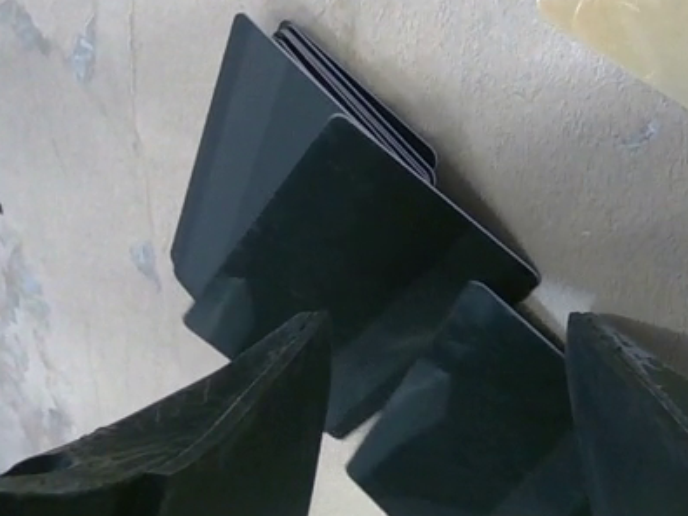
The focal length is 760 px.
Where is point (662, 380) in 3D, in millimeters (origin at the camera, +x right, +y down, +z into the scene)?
(44, 17, 100)

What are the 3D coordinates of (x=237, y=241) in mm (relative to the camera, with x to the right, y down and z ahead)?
(-26, -5, 200)

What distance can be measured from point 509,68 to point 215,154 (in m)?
0.083

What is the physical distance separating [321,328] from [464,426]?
0.051m

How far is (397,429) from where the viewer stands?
0.601 feet

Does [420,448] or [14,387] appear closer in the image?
[420,448]

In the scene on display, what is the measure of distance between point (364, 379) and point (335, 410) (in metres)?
0.016

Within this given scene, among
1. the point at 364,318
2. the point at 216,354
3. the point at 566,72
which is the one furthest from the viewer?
the point at 216,354

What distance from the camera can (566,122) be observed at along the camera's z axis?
0.443 ft

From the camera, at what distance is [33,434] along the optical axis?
0.422m

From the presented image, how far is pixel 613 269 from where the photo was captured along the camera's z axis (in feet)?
0.453

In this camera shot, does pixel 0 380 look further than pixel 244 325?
Yes

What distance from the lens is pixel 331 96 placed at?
0.523 ft

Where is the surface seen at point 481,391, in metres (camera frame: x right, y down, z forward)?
(0.030, 0.029, 0.164)

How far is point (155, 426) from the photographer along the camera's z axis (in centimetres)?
9.1

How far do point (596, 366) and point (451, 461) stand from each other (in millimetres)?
66

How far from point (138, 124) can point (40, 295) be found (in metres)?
0.136

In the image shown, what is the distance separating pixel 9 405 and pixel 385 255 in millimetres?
334

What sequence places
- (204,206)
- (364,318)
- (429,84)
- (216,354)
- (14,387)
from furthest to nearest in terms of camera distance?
(14,387) > (216,354) > (204,206) > (364,318) > (429,84)

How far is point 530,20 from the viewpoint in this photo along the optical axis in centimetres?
13.3

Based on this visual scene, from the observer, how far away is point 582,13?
0.110 m

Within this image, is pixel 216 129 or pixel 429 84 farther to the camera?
pixel 216 129

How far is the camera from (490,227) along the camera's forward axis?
0.513 ft
